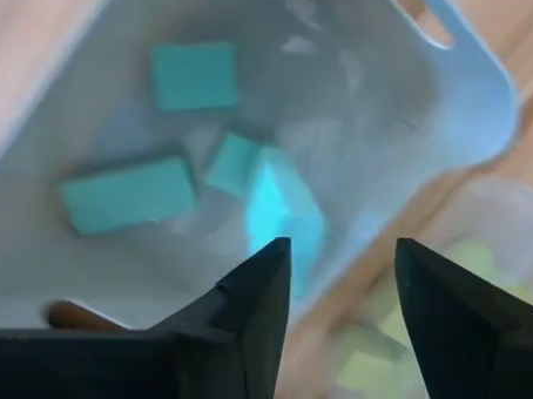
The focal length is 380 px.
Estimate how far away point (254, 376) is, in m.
0.06
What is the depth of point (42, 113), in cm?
18.8
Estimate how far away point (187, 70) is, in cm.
17.4
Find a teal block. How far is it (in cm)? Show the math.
Location: (126, 197)
Opposite edges: (67, 211), (190, 183)
Apparent span = √((190 − 67)² + (211 − 183)²) = 126 px
Physical span ≈ 6.0 cm
Distance from the camera = focal length × physical span ÷ apparent span = 380 × 6.0 ÷ 126 = 18.1 cm
